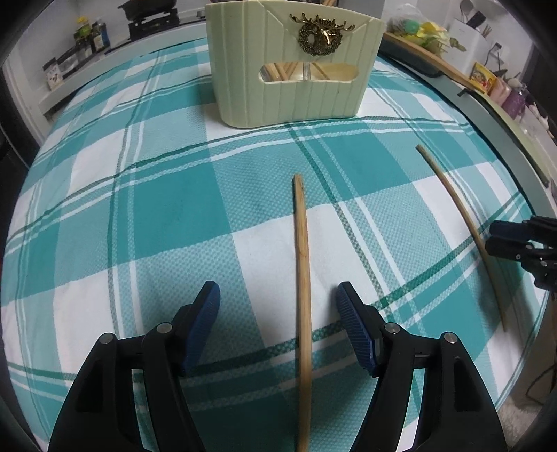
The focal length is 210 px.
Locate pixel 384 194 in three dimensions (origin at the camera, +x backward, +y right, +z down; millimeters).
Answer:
(-161, 89, -30)

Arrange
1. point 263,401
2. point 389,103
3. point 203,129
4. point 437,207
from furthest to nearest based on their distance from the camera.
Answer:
point 389,103, point 203,129, point 437,207, point 263,401

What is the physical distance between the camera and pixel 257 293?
0.121 metres

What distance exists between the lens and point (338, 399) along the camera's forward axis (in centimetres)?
9.2

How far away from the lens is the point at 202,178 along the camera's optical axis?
6.21 inches

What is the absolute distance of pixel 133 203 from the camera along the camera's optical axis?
0.145 m

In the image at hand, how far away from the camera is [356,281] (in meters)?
0.126

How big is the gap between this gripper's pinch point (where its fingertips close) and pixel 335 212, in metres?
0.066

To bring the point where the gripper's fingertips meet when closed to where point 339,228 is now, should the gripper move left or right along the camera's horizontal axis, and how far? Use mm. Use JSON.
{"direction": "right", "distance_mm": 44}

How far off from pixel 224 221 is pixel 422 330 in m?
0.157

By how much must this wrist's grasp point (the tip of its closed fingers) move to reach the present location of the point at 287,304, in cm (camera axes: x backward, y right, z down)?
(1.1, 0.7, 0.8)

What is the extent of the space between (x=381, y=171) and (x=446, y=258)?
9.7 centimetres

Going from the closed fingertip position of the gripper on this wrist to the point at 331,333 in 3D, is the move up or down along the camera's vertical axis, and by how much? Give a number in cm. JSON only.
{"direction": "down", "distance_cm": 2.5}

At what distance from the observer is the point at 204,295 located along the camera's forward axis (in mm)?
100

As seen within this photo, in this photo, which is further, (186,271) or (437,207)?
(437,207)

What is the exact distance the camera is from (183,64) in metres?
0.284

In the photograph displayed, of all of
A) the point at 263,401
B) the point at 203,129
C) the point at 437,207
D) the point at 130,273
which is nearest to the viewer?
the point at 263,401

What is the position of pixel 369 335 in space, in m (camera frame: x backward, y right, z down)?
(-0.073, 0.037, 0.042)

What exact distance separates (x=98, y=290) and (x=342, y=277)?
6.73 inches

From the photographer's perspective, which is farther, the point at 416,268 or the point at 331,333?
the point at 416,268

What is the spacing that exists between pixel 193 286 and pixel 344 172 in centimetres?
14.3

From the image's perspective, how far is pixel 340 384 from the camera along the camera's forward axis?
0.097m

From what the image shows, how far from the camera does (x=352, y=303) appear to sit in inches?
3.80

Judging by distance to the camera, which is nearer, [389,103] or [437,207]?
[437,207]

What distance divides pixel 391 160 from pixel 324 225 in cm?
11.0

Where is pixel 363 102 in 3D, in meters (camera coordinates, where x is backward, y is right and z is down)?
(-0.232, 0.116, -0.171)

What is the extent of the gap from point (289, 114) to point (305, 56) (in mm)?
63
